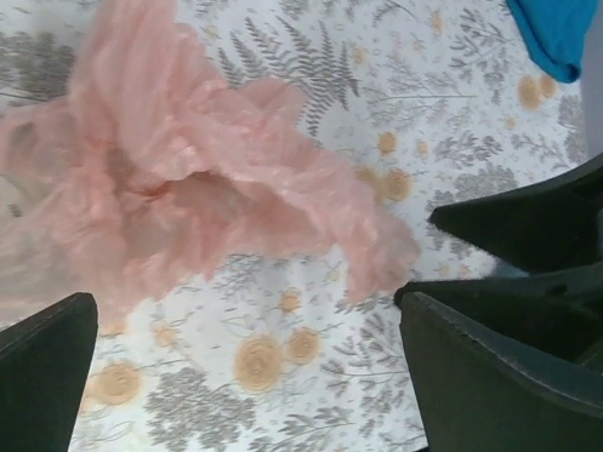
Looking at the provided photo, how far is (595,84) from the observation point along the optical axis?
0.727 m

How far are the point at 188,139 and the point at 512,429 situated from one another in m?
0.177

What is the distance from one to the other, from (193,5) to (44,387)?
1.082 feet

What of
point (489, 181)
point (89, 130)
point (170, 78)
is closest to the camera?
point (170, 78)

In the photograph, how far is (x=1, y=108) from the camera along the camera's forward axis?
11.63 inches

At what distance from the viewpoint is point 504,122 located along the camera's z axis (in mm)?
578

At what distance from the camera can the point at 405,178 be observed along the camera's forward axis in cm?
48.7

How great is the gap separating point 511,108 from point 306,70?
0.274m

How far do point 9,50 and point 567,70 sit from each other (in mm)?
599

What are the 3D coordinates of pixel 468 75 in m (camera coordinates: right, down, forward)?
(0.169, -0.153, 0.548)

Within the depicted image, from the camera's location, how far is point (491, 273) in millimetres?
549

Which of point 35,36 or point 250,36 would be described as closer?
point 35,36

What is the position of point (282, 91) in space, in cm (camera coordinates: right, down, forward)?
(-1.3, -8.4, 32.6)

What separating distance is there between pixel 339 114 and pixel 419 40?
13.1 centimetres

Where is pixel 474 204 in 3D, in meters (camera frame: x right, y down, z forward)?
(0.103, -0.013, 0.322)

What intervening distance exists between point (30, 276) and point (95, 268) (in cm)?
3.6

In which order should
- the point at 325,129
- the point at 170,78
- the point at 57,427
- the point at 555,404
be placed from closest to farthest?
the point at 555,404 < the point at 57,427 < the point at 170,78 < the point at 325,129

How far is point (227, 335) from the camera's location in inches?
14.68

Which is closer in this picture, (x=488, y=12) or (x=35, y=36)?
(x=35, y=36)

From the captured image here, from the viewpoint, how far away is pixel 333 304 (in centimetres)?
42.9

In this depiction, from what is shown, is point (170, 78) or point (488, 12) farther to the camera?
point (488, 12)

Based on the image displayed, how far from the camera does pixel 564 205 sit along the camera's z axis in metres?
0.302

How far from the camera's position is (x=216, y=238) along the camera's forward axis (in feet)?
0.964
